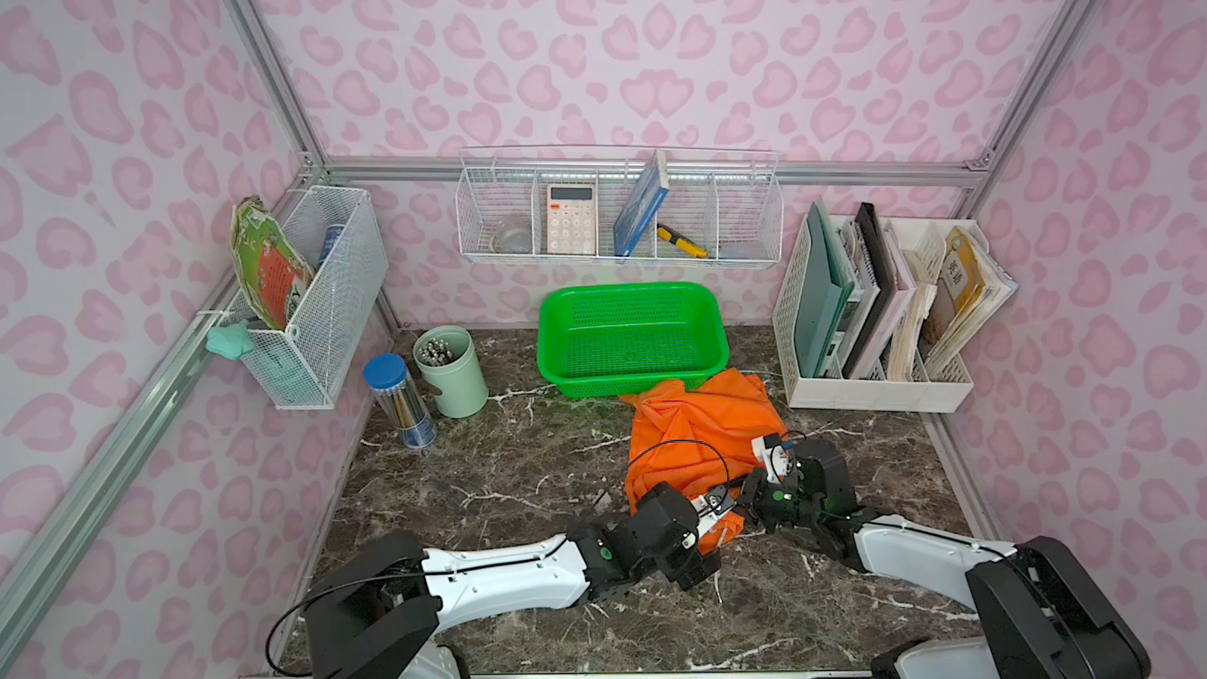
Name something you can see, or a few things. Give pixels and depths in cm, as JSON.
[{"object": "mint green pen cup", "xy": [446, 355], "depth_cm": 95.0}, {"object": "white file organizer", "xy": [844, 330], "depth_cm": 100.9}, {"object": "teal folder", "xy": [824, 297], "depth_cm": 88.8}]
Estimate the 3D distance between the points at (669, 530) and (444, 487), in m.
0.530
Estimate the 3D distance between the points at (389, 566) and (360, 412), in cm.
75.6
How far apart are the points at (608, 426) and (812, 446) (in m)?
0.431
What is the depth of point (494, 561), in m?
0.509
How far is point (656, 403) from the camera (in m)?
0.998
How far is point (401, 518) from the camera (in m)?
0.942
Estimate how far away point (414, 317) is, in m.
1.267
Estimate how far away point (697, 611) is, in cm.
83.8
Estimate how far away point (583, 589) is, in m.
0.569
